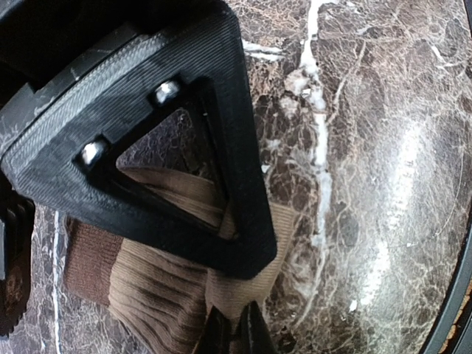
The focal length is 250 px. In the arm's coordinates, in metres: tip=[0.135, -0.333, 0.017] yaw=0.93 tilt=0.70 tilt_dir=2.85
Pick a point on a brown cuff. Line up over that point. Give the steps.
Brown cuff: pixel (94, 248)
Going straight down, the gripper lands at: (241, 305)
Error right in the image ≈ -0.080 m
Error up in the image ≈ 0.022 m
Image right, in the arm's axes = (cos(yaw), sin(yaw)) = (cos(0.93), sin(0.93)) = (0.598, 0.802)
Image up, in the arm's axes = (-sin(yaw), cos(yaw)) = (-0.802, 0.598)
Move = error right × image right + error up × image up = -0.080 × (0.598, 0.802) + 0.022 × (-0.802, 0.598) = (-0.065, -0.051) m
Target = tip + move = (0.135, -0.333) + (-0.065, -0.051) = (0.070, -0.384) m
Distance to move = √((-0.065)² + (-0.051)²) = 0.083 m
Lined up before moving (within 0.02 m)? 0.083 ≥ 0.02, so no
